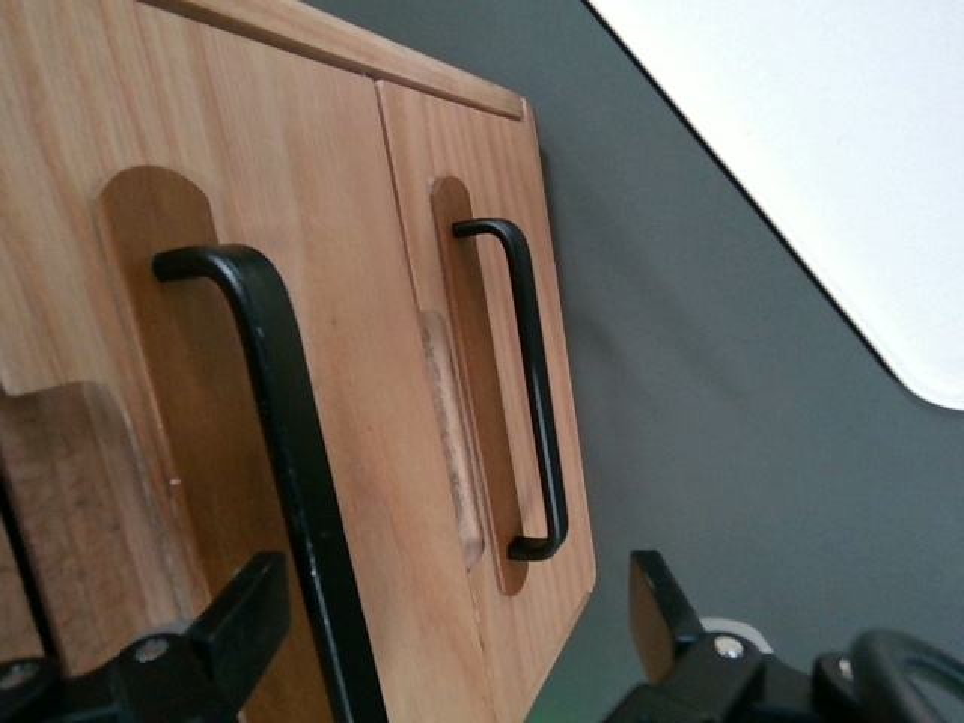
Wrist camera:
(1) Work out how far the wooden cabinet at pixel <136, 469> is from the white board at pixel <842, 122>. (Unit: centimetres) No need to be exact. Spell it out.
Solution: thirty-five centimetres
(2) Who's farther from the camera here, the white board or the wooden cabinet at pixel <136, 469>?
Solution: the white board
